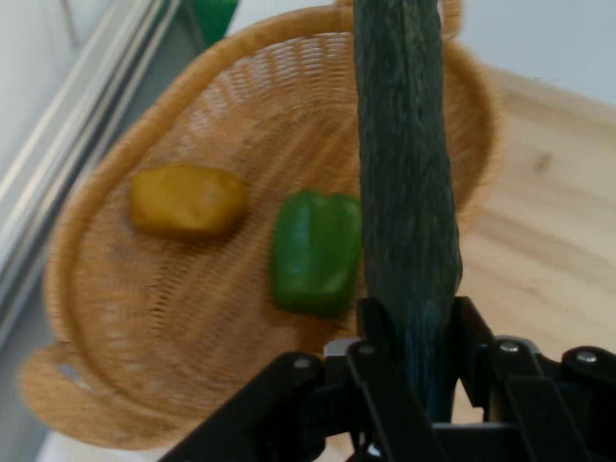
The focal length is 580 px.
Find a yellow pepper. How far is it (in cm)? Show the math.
Position in the image: (189, 201)
Endpoints: (129, 201), (247, 201)
Apparent size = 247 - 129 = 118 px
Physical size ≈ 8.7 cm
Depth = focal length · physical size / apparent size = 580 · 8.7 / 118 = 42.8 cm
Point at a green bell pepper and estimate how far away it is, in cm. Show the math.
Position in the image: (314, 252)
Endpoints: (309, 313), (321, 194)
Apparent size = √((321 - 309)² + (313 - 194)²) = 120 px
Physical size ≈ 8.2 cm
Depth = focal length · physical size / apparent size = 580 · 8.2 / 120 = 39.6 cm
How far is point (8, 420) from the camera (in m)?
0.61
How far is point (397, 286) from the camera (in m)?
0.17
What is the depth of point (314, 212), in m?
0.39
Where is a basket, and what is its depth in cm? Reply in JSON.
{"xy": [125, 318], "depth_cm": 43.6}
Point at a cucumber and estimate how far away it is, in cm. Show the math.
Position in the image: (404, 163)
Endpoints: (363, 212), (454, 206)
Apparent size = √((454 - 363)² + (212 - 206)²) = 91 px
Physical size ≈ 2.8 cm
Depth = focal length · physical size / apparent size = 580 · 2.8 / 91 = 17.8 cm
